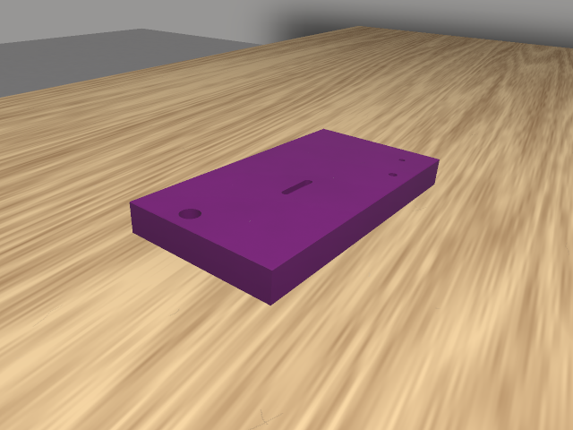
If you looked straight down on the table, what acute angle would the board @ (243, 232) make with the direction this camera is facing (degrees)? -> 36
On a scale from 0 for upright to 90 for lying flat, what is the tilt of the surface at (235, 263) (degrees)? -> 0
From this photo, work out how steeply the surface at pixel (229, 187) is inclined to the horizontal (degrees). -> 0
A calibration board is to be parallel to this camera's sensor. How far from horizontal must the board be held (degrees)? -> 63
